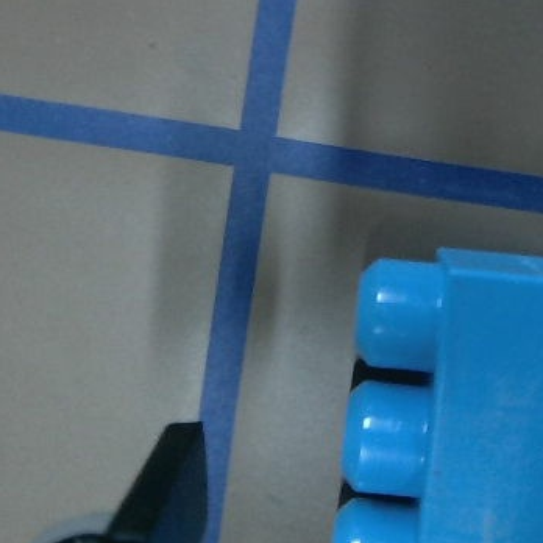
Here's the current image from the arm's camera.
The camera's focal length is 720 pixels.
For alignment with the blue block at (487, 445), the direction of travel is right.
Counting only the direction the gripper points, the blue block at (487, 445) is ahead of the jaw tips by 1.0 cm.
